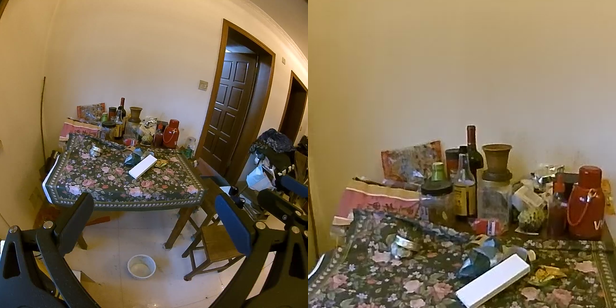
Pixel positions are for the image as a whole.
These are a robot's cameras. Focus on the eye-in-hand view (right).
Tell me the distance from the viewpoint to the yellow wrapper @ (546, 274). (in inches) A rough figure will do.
28 inches
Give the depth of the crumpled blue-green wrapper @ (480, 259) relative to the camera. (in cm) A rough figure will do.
70 centimetres
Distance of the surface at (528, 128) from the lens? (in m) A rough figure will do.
1.20 metres
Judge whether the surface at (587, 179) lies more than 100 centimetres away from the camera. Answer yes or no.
No
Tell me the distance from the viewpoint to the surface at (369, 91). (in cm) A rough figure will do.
129 centimetres
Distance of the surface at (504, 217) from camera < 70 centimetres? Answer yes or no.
No
